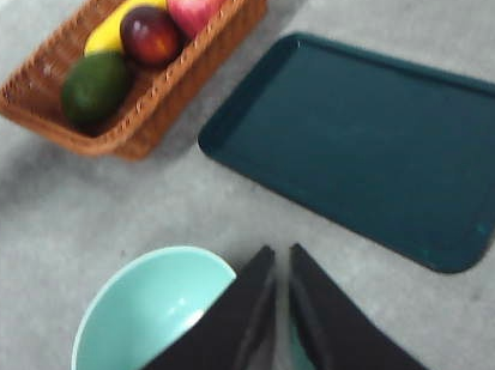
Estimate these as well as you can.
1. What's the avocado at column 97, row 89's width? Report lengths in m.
0.075 m
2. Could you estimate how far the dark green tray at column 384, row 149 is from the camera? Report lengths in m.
0.433 m
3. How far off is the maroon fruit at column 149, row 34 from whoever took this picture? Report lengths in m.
0.532 m
